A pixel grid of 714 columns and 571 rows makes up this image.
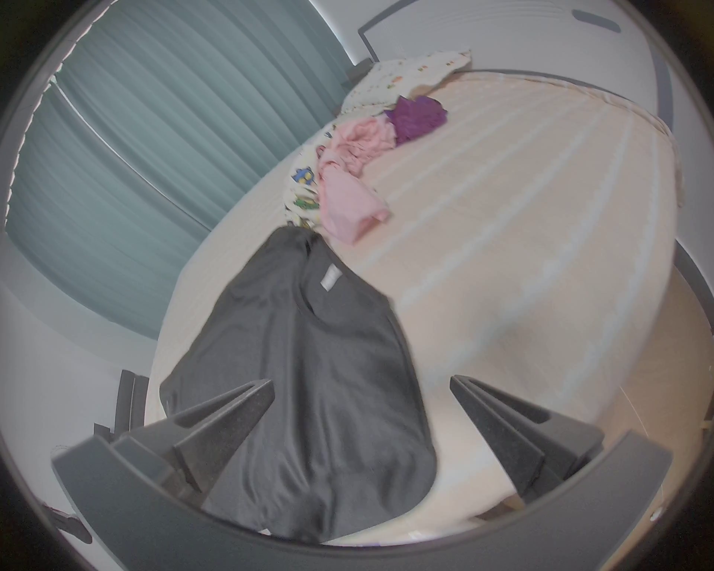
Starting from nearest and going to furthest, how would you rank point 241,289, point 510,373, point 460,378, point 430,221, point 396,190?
point 460,378, point 510,373, point 430,221, point 396,190, point 241,289

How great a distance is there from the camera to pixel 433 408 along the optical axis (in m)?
0.128

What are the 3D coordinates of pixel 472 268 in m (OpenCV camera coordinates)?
(0.111, -0.017, 0.168)

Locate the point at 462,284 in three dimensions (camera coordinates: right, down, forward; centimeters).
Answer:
(9.8, -0.2, 16.6)

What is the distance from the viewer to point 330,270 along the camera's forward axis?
25.6 centimetres

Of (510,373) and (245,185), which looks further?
(245,185)

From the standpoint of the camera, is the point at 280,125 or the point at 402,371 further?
the point at 280,125

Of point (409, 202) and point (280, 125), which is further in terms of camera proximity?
point (280, 125)

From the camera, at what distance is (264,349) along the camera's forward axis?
242 mm

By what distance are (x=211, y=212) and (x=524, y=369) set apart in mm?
1829

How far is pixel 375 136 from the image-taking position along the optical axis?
0.346 metres

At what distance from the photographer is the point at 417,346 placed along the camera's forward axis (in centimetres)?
16.1

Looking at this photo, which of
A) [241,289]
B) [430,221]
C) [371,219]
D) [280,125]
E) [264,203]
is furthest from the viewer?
[280,125]

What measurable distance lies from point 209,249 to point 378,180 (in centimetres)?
92.2

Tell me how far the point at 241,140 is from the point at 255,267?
134.9 centimetres

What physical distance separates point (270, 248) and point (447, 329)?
335mm

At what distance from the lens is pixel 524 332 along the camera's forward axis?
0.120m

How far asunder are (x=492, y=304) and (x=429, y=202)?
0.160 m

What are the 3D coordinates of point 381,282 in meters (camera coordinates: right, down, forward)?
(0.028, -0.004, 0.213)

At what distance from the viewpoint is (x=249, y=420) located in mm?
63

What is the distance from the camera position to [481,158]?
22.8 centimetres

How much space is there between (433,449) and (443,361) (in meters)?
0.070

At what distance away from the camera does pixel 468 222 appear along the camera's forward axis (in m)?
0.193
